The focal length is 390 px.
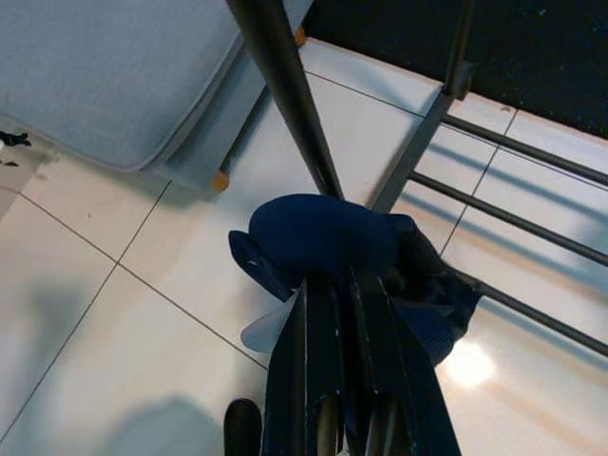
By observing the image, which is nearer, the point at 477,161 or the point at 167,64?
the point at 167,64

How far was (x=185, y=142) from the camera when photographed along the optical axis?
557 mm

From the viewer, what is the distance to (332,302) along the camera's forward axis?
87 mm

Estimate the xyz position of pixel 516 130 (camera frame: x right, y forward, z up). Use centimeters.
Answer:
(39.0, 70.4, 17.2)

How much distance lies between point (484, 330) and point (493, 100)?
0.43m

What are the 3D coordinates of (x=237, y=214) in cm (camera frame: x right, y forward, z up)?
(-13.9, 81.7, 2.2)

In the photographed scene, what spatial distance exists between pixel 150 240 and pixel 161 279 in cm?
9.3

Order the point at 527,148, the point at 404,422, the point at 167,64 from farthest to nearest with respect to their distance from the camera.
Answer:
the point at 527,148
the point at 167,64
the point at 404,422

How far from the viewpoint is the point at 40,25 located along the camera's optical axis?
0.54m

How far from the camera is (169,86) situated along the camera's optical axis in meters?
0.48

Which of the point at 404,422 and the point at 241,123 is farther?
the point at 241,123

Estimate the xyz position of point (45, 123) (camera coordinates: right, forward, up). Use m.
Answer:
(-0.349, 0.519, 0.137)

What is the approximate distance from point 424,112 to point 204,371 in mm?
665

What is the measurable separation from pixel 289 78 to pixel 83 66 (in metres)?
0.47

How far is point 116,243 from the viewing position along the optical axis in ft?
2.80

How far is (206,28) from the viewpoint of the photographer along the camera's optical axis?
49.6 centimetres

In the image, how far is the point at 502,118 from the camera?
0.72 metres

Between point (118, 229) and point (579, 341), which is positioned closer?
point (579, 341)

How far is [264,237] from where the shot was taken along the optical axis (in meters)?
0.11

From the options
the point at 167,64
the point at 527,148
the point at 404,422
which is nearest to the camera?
the point at 404,422

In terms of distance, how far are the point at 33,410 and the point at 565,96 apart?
1.21 metres

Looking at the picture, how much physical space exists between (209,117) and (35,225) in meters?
0.60

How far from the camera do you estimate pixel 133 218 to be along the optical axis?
0.86 m
